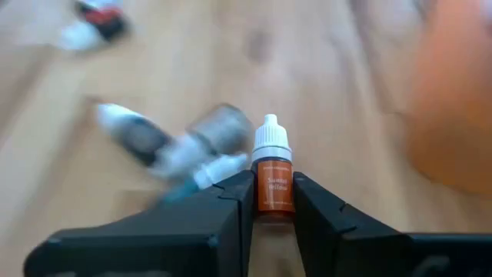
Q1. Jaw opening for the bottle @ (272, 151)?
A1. 0.016 m

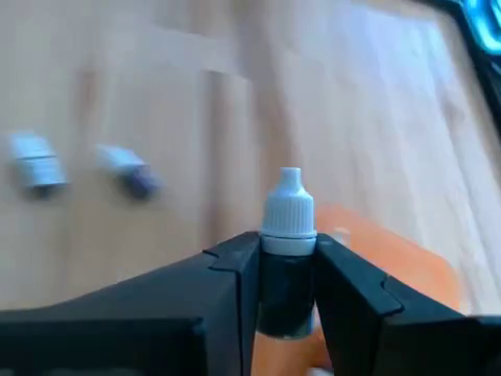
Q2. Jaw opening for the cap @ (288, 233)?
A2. 0.014 m

